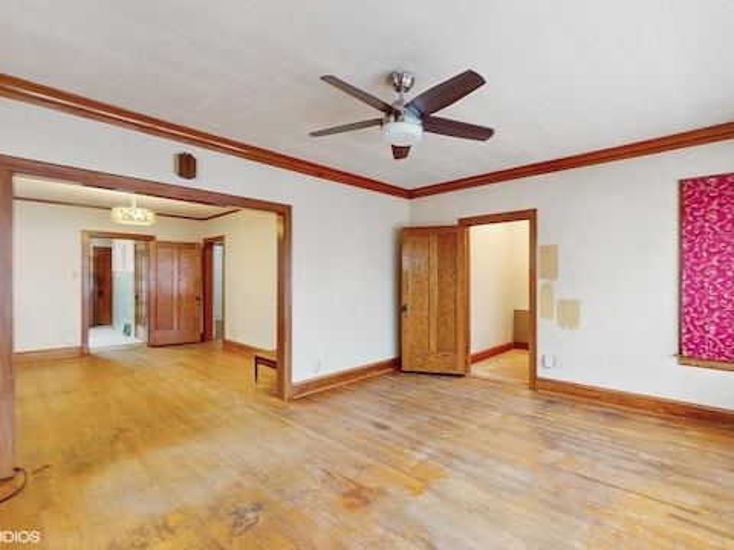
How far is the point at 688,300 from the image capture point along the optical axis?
315cm

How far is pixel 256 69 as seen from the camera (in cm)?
245

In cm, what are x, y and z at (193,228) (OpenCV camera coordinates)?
(-354, -97, 818)

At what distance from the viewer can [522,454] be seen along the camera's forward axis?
2713mm

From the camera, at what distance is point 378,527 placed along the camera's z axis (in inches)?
78.9

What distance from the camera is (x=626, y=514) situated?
197 centimetres

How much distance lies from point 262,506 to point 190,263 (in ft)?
22.0

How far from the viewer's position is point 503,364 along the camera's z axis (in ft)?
18.2

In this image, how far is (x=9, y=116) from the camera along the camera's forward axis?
278 cm

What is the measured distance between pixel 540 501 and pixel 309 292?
310cm

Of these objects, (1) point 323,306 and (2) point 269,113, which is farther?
(1) point 323,306

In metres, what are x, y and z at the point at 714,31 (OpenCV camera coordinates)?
(1.86, -1.30, 1.81)

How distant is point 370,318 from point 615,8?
414 centimetres

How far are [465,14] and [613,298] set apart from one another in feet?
10.4

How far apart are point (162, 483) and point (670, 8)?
3.96 metres

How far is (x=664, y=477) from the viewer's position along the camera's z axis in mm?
2290

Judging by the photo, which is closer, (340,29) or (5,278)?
(340,29)

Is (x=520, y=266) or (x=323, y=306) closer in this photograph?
(x=323, y=306)

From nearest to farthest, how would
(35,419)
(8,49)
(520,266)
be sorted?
(8,49) < (35,419) < (520,266)

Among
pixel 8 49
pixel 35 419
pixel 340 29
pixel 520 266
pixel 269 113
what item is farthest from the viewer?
pixel 520 266

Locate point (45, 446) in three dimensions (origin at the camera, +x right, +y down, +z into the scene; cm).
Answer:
(-249, 135, 321)

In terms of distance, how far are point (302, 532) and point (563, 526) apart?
140cm

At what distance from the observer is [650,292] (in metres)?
3.39
